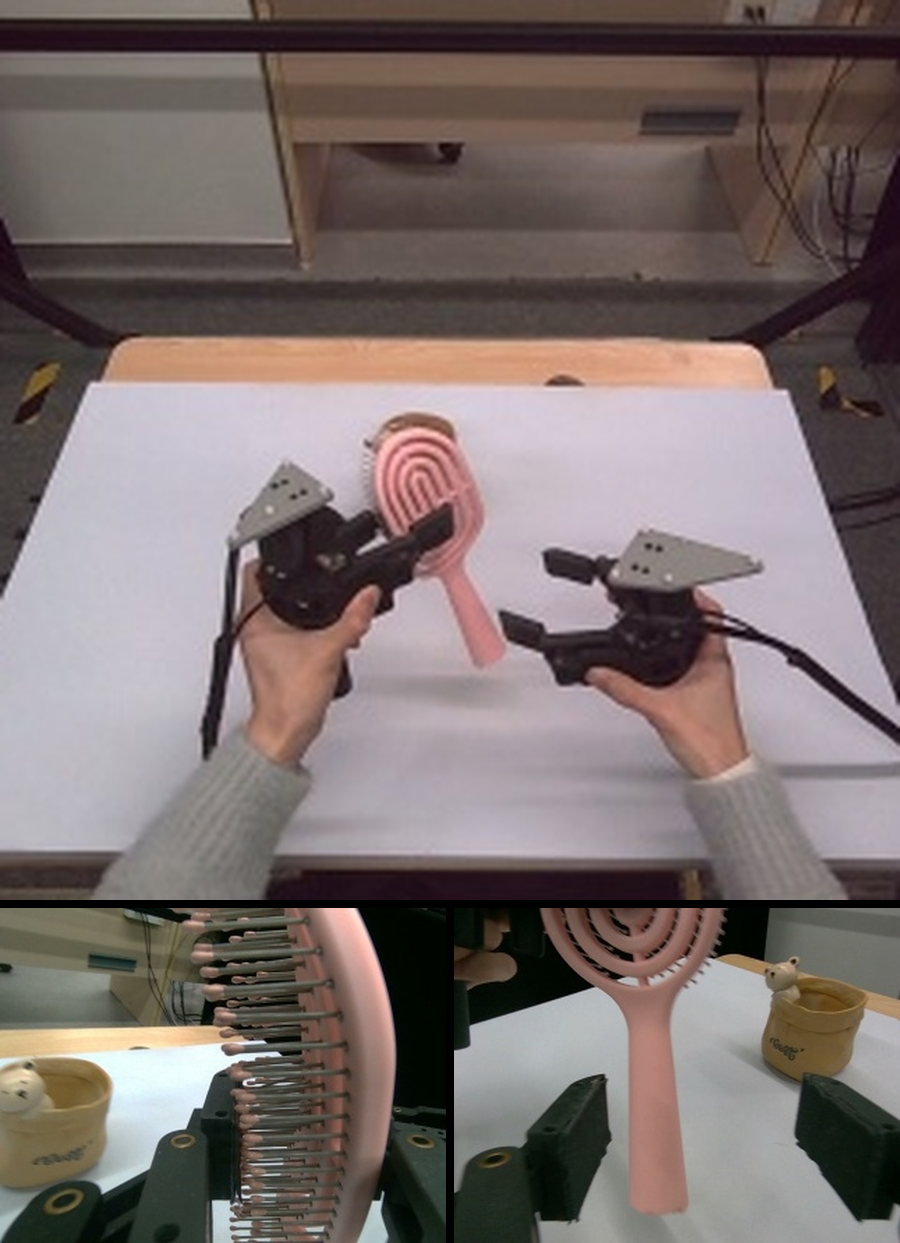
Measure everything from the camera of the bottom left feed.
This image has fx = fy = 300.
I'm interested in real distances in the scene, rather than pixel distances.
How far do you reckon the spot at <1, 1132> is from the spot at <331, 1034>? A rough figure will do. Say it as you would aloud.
two hundred thirty-three millimetres

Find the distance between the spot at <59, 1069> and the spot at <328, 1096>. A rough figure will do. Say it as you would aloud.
two hundred fifty millimetres

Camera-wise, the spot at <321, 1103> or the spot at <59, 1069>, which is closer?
the spot at <321, 1103>

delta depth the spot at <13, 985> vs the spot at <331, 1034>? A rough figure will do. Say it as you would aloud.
one thousand six hundred fifty-six millimetres

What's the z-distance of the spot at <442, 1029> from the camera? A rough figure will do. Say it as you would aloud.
eight hundred eighty-one millimetres

